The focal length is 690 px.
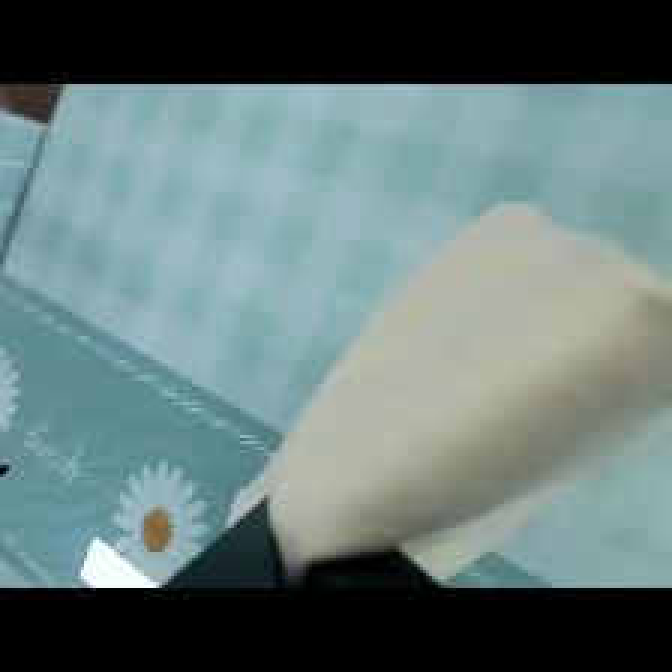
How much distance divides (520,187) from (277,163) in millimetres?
212

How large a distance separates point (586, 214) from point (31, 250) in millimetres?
607

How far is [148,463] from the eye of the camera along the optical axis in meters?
0.65

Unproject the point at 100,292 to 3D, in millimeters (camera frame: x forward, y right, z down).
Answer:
(714, -199, -84)

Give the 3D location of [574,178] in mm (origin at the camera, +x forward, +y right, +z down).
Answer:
(423, 174, -120)

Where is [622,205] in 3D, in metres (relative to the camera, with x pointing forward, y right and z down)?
(0.406, 0.195, -0.099)

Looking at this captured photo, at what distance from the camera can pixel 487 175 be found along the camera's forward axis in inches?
18.00

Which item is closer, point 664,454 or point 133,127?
point 664,454

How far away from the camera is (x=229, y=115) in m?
0.61

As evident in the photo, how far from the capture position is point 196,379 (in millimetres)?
625

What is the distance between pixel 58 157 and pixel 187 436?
0.37 m

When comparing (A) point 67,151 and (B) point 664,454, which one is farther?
(A) point 67,151

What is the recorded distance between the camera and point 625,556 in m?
0.40

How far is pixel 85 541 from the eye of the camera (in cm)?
69.0

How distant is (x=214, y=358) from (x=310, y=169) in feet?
0.60

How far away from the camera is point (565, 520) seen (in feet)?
1.38

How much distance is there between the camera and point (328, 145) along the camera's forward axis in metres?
0.54

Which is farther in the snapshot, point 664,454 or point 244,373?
point 244,373

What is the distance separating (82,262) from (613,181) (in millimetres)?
527

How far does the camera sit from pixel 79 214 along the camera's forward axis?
29.17 inches
